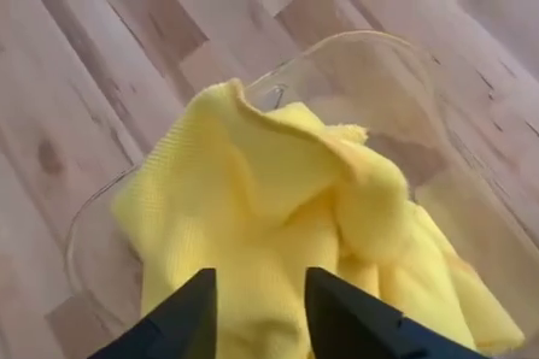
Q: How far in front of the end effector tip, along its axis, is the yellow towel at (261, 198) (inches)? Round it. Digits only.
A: 2
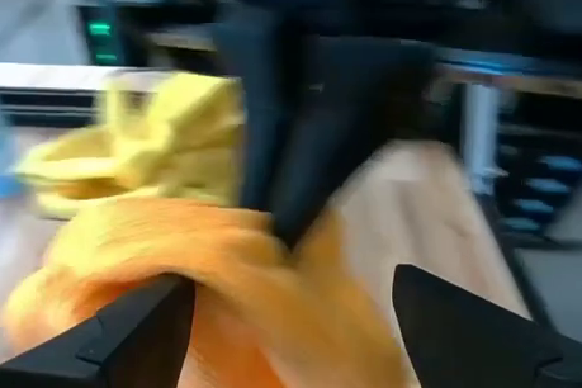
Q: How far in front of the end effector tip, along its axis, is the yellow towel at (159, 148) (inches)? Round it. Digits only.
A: 11
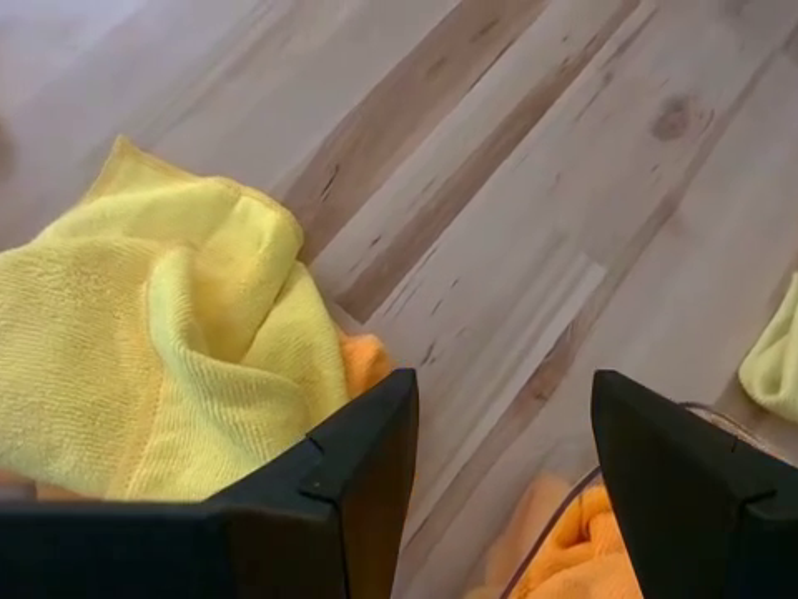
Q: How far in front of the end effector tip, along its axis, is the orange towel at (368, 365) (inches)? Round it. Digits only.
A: 5
